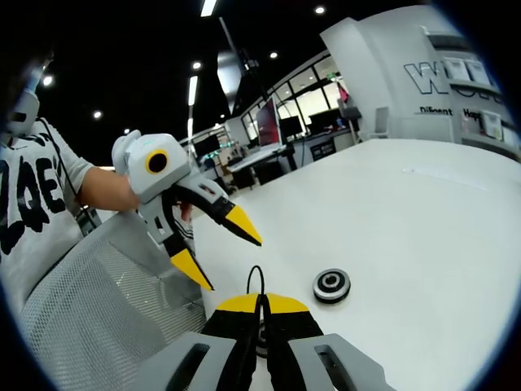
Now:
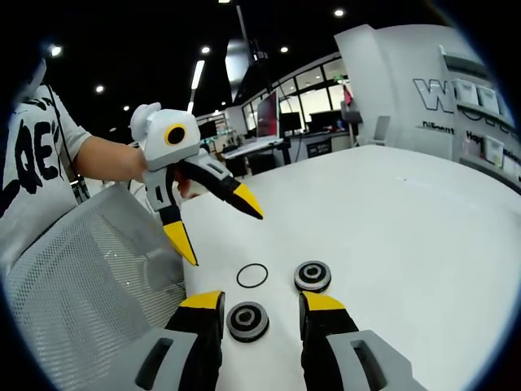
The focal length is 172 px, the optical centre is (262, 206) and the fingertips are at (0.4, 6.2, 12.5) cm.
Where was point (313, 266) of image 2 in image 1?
[331, 275]
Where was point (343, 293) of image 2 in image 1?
[364, 300]
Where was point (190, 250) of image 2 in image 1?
[203, 277]
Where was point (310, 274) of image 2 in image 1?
[329, 283]
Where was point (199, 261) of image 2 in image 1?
[214, 286]
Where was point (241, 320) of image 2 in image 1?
[262, 337]
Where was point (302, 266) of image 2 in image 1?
[320, 276]
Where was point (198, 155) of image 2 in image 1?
[189, 175]
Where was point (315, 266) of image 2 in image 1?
[333, 275]
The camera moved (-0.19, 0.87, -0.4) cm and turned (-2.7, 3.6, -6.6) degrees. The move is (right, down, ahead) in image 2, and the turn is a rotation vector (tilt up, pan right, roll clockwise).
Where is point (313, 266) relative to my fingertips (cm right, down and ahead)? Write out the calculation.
Same point in image 1: (331, 275)
Lens distortion: too large to triangulate
Depth ≈ 18.2 cm
Right of the camera ≈ 5.9 cm
Down from the camera ≈ 6.8 cm
From the fingertips = (right, down, depth) − fingertips = (5.9, 6.8, 18.2) − (0.4, 6.2, 12.5) = (5.5, 0.6, 5.7) cm
If I closed now, would that point be between the fingertips? no
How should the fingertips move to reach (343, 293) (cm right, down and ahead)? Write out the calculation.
Same point in image 1: (364, 300)
Lens distortion: too large to triangulate
Depth ≈ 15.8 cm
Right of the camera ≈ 9.0 cm
Down from the camera ≈ 9.6 cm
From the fingertips = (right, down, depth) − fingertips = (9.0, 9.6, 15.8) − (0.4, 6.2, 12.5) = (8.6, 3.4, 3.3) cm
If I closed now, would that point be between the fingertips? no
